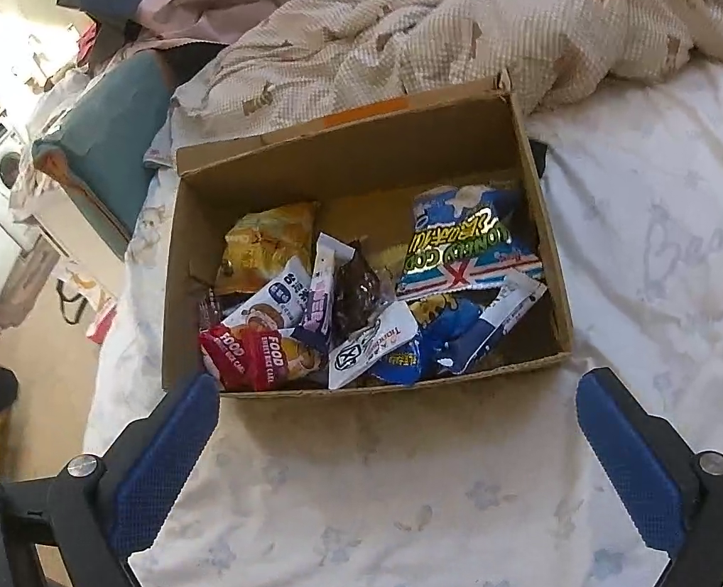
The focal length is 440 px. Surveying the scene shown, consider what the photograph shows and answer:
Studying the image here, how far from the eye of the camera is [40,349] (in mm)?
1480

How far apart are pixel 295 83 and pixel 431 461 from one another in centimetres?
61.8

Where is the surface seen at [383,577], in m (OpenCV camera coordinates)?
(0.010, 0.188, 0.244)

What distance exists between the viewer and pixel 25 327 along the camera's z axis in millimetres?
1658

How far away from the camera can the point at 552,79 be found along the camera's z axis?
430 mm

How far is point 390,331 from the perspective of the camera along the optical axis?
0.27 metres

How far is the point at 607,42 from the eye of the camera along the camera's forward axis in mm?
373

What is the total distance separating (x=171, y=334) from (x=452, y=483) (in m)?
0.23

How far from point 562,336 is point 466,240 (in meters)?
0.09

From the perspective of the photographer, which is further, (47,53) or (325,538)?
(47,53)

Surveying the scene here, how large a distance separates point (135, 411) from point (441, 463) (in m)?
0.32

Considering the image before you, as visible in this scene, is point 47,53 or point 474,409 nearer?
point 474,409

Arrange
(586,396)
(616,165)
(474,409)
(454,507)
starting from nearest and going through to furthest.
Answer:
(586,396)
(454,507)
(474,409)
(616,165)

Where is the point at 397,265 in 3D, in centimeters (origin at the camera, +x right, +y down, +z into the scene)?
(2.8, -2.2, 34.3)

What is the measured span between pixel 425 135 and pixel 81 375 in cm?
143.5

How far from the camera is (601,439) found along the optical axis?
9.1 cm

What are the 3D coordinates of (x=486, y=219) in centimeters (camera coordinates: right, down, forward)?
(8.5, -5.0, 28.6)

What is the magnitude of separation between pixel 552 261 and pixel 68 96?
1.06 meters

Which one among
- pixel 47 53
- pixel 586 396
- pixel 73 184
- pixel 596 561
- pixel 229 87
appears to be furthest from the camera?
pixel 47 53

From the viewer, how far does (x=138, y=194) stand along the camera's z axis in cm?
69.6

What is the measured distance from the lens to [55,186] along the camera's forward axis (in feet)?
2.55

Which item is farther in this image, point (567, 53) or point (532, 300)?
point (567, 53)

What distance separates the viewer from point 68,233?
0.91 meters
